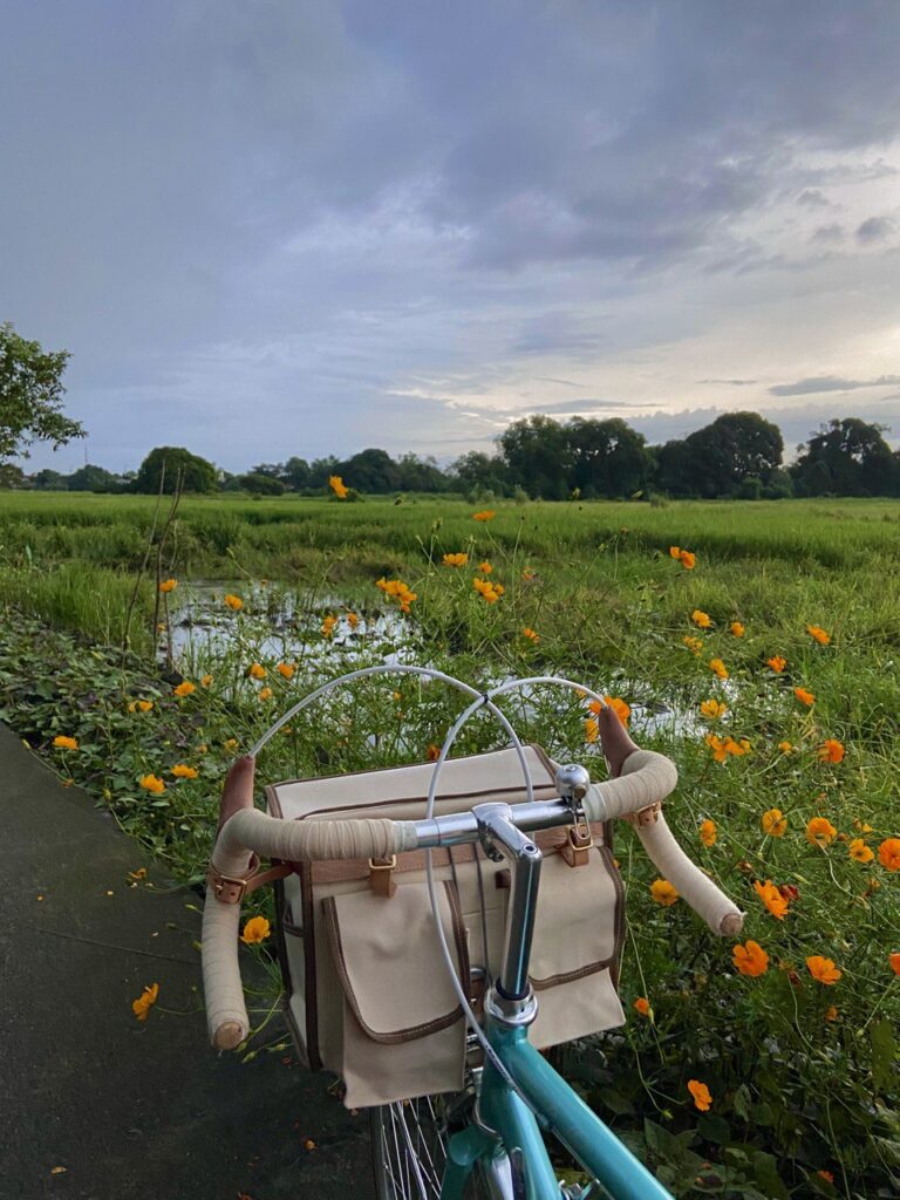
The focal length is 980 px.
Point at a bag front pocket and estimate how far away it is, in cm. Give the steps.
Pixel: (396, 994)
Opposite edges: (399, 886), (403, 1097)
Size in the image = √((403 − 399)² + (1097 − 886)²) = 211 px
Real size ≈ 19.6 cm
Depth = focal length × real size / size in the image = 980 × 19.6 / 211 = 91.0 cm
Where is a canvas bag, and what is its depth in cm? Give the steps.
Pixel: (396, 947)
Opposite edges: (285, 987), (612, 864)
Size in the image = √((612 − 285)² + (987 − 864)²) = 349 px
Real size ≈ 33.3 cm
Depth = focal length × real size / size in the image = 980 × 33.3 / 349 = 93.5 cm
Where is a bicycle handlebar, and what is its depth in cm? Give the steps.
Pixel: (413, 837)
Opposite edges: (206, 894), (662, 817)
Size in the image = √((662 − 206)² + (894 − 817)²) = 462 px
Real size ≈ 41.3 cm
Depth = focal length × real size / size in the image = 980 × 41.3 / 462 = 87.6 cm
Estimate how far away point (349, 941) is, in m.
0.885
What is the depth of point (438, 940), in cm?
91.2
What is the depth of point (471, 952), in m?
0.936
